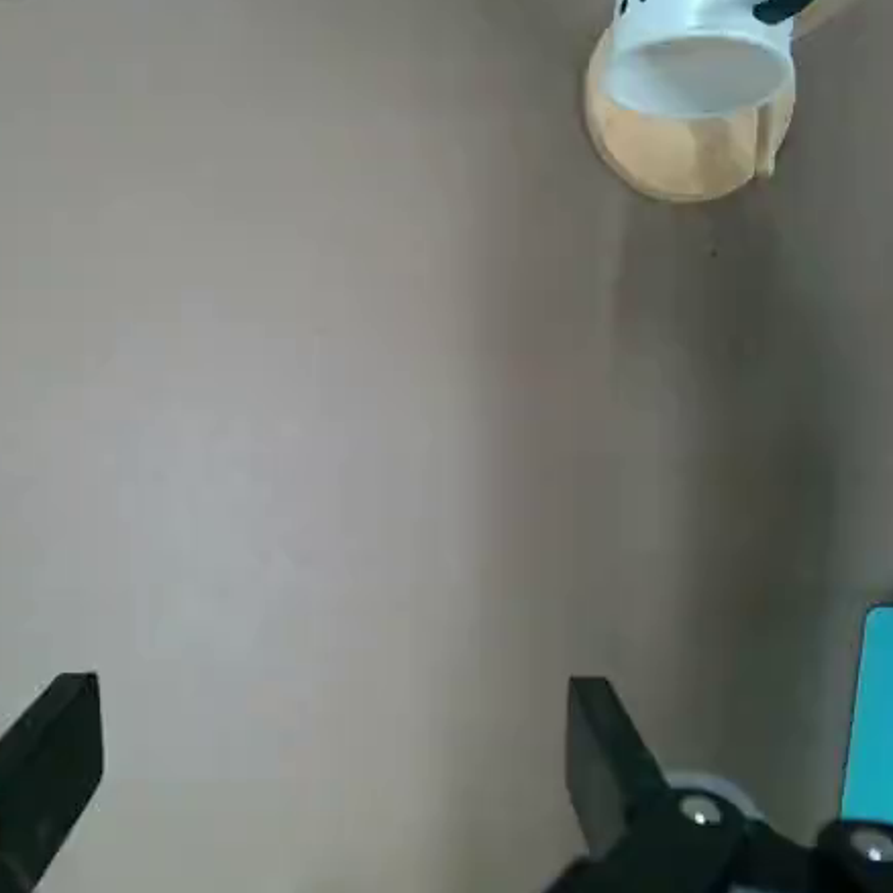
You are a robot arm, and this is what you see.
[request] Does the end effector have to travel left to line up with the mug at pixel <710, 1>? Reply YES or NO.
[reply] NO.
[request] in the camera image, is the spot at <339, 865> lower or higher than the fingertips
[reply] The spot at <339, 865> is lower in the camera image.
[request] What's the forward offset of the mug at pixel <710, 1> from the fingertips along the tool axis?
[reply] 24 cm from the fingertips.
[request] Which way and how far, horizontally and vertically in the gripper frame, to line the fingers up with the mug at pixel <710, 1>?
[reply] It's 16 cm right and 22 cm up in the gripper's frame.
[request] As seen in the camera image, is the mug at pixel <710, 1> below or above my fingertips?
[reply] In the camera image, the mug at pixel <710, 1> is above the fingertips.
